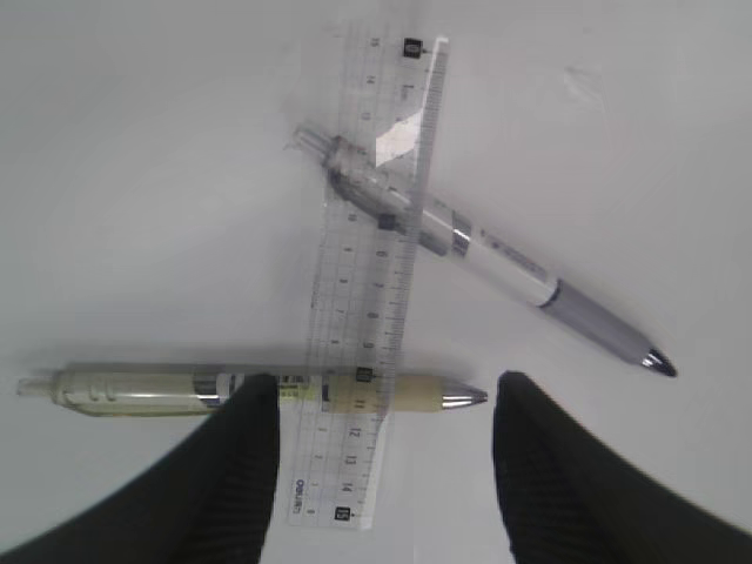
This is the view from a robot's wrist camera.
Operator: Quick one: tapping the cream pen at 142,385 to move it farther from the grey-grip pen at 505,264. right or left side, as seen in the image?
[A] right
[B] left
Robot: A
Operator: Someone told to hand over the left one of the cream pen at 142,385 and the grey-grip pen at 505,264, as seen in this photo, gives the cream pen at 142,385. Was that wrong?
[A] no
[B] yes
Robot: A
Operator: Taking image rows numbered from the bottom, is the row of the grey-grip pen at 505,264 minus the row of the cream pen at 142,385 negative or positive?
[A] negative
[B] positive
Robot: B
